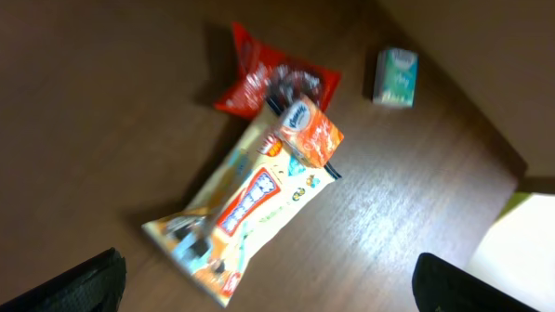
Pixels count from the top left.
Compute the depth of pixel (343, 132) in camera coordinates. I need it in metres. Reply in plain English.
The distance between the lens and pixel (343, 132) is 0.431 m.
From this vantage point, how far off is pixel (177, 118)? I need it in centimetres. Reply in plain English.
Pixel (177, 118) has a depth from the camera of 37.0 cm.
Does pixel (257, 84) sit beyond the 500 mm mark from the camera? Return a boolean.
false
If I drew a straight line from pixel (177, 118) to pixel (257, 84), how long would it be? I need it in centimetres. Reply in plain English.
The 3D distance between pixel (177, 118) and pixel (257, 84) comes to 10.9 cm.
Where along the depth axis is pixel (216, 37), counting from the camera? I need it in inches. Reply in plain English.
Looking through the camera, pixel (216, 37) is about 15.2 in away.
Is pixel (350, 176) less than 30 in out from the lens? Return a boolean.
true
